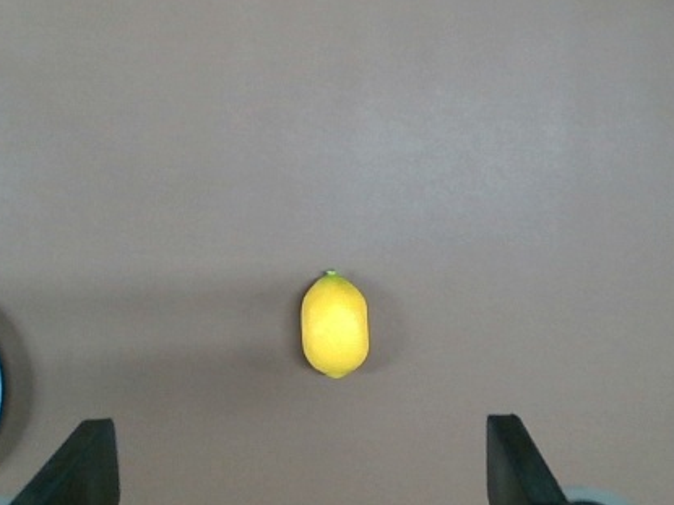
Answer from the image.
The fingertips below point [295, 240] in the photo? Yes.
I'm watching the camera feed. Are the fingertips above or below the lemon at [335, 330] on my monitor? The fingertips appear below the lemon at [335, 330] in the picture.
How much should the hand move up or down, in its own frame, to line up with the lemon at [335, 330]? It's 9.3 centimetres down.
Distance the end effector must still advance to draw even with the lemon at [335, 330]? 35.0 centimetres along the approach axis.
